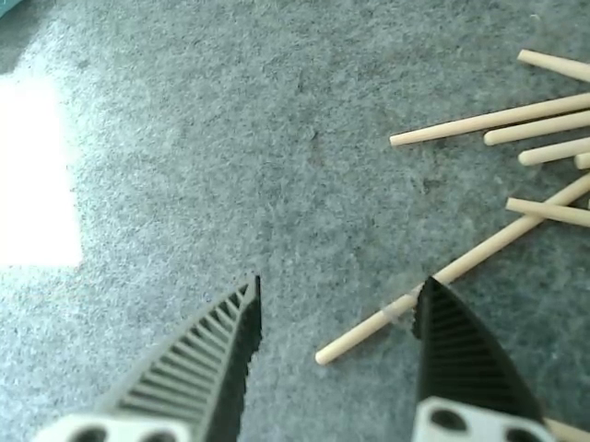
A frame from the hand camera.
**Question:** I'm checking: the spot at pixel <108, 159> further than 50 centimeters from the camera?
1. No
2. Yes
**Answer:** 1. No

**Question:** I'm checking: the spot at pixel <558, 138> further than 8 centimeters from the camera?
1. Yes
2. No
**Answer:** 1. Yes

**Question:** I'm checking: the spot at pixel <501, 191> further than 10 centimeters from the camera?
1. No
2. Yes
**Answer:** 2. Yes

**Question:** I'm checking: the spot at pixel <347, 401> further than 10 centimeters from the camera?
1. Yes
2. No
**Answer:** 1. Yes

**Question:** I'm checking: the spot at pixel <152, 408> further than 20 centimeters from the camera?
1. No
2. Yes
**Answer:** 1. No

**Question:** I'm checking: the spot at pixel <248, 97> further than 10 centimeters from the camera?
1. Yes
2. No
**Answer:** 1. Yes

